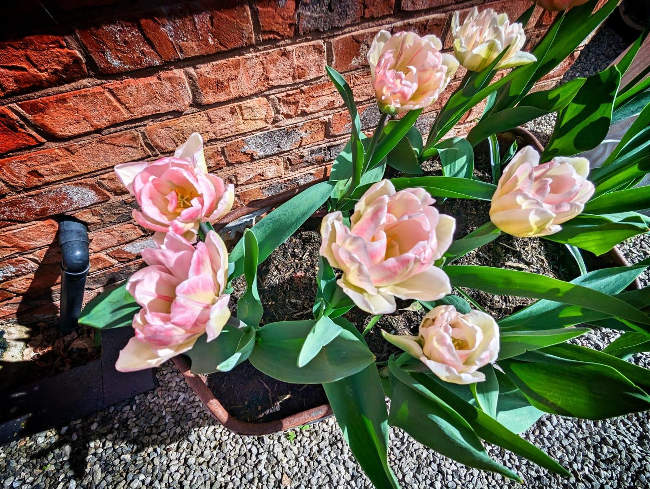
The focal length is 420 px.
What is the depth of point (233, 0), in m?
0.475
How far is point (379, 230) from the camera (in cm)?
31.4
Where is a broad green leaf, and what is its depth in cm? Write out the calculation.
Position in the image: (489, 424)
Opposite edges: (415, 373), (567, 476)
Size in the image = sqrt((567 - 415)^2 + (476 - 373)^2) = 184 px
Real size ≈ 18.1 cm
Distance = focal length * real size / size in the image = 420 * 18.1 / 184 = 41.3 cm
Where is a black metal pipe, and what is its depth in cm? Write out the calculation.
Position in the image: (72, 271)
Opposite edges: (70, 329), (75, 220)
Size in the image = sqrt((75 - 70)^2 + (329 - 220)^2) = 109 px
Real size ≈ 15.6 cm
Distance = focal length * real size / size in the image = 420 * 15.6 / 109 = 60.1 cm
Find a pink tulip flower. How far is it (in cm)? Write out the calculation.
Position in the image: (176, 300)
Opposite edges: (130, 371), (214, 232)
Size in the image = sqrt((214 - 130)^2 + (371 - 232)^2) = 162 px
Real size ≈ 12.3 cm
Distance = focal length * real size / size in the image = 420 * 12.3 / 162 = 31.9 cm
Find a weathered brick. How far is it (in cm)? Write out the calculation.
Position in the image: (109, 105)
Opposite edges: (30, 119), (188, 89)
Size in the image = sqrt((188 - 30)^2 + (119 - 89)^2) = 161 px
Real size ≈ 19.6 cm
Distance = focal length * real size / size in the image = 420 * 19.6 / 161 = 51.1 cm
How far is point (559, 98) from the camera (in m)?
0.555
